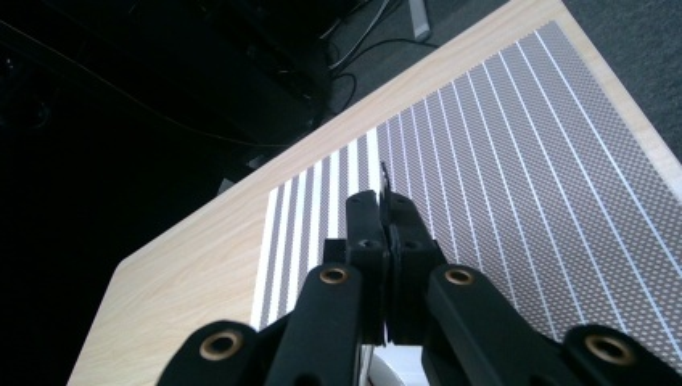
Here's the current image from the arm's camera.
Camera distance of the point at column 106, row 267? -> ~120.8 cm.
Distance from camera to the point at column 320, row 166: does it exceed 70 cm? Yes or no? -> No.
I'd like the distance from the camera to the point at column 370, row 293. -> ~8.2 cm.
which is nearer, the point at column 657, row 340 or the point at column 628, row 187 -> The point at column 657, row 340.
For this image, determine the depth of the point at column 393, row 53. -> ~154.5 cm.
